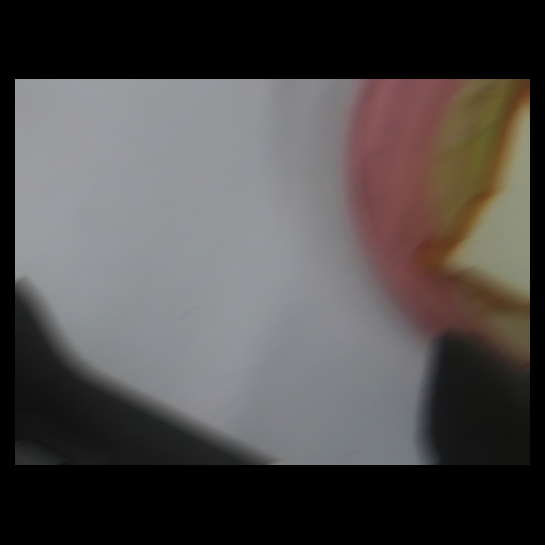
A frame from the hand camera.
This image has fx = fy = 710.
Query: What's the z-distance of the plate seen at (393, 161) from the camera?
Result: 33.8 cm
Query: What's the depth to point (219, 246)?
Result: 33.1 cm
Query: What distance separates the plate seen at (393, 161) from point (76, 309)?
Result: 16.4 cm
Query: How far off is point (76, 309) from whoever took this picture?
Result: 32.2 cm
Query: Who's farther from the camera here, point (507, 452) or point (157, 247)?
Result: point (157, 247)
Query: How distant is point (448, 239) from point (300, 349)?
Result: 8.4 cm
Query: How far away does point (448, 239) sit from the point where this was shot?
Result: 30.3 cm
